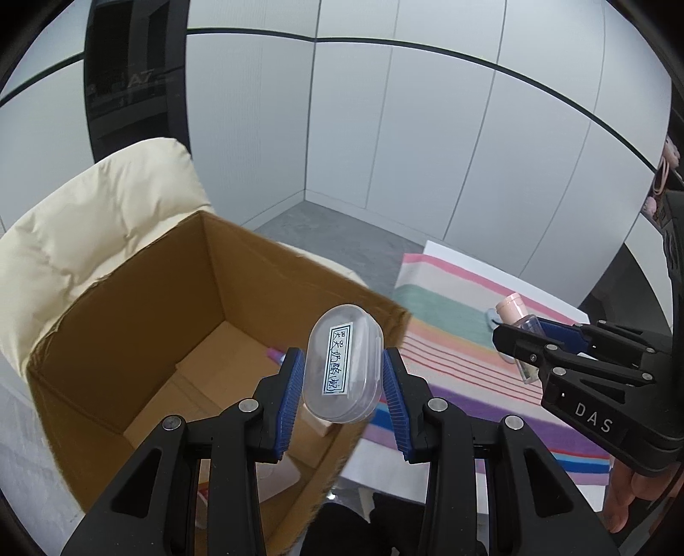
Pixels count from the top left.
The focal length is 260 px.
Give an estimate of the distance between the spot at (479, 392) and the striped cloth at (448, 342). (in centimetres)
10.1 cm
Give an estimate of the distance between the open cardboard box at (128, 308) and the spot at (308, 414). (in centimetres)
26.9 cm
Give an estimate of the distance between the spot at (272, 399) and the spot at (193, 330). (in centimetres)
34.9 cm
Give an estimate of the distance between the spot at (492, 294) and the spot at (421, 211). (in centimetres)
88.6 cm
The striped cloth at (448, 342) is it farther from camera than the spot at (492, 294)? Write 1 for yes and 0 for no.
0
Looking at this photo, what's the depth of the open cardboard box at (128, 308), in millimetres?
231 mm
